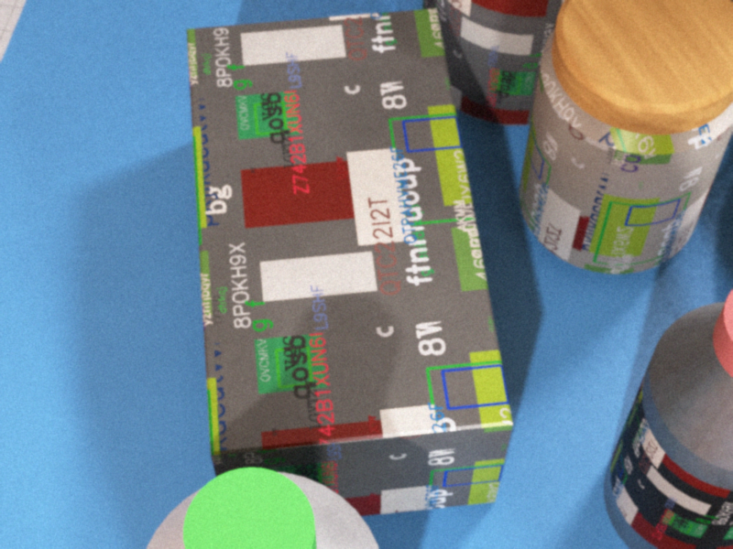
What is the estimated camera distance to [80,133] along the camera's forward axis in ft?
1.767

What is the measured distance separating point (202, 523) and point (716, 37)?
0.235 meters

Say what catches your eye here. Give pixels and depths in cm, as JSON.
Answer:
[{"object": "jar", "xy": [628, 129], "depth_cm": 43.0}]

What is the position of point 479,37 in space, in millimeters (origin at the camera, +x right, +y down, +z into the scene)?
(41, -87, 497)

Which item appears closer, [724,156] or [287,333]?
[287,333]

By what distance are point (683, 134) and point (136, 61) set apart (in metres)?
0.235

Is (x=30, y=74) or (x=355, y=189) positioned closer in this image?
(x=355, y=189)

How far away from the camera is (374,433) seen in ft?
1.319

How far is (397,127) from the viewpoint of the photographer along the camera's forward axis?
1.509 ft

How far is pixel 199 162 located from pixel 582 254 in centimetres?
14.3

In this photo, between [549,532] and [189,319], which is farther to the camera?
[189,319]

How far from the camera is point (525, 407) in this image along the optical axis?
47.7 centimetres

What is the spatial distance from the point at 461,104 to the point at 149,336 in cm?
15.3

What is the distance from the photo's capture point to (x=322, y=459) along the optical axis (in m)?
0.411

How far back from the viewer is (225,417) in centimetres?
40.4

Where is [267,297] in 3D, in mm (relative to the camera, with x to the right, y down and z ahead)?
(-31, 7, 426)

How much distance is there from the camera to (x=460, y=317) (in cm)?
42.2

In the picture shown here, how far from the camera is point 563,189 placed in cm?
46.9
